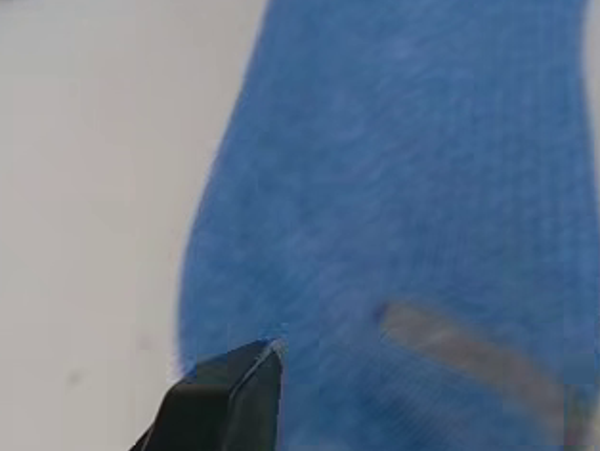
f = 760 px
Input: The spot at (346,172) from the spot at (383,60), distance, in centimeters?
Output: From the spot at (346,172) to the spot at (383,60) it is 3.5 cm.
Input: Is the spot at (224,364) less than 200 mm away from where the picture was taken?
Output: yes
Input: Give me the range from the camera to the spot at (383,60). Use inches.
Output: From where the picture was taken, the spot at (383,60) is about 6.9 in away.
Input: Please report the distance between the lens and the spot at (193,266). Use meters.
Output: Looking through the camera, the spot at (193,266) is about 0.155 m away.
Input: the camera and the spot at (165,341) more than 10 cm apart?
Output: yes
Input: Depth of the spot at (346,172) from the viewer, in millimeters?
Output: The distance between the lens and the spot at (346,172) is 156 mm.
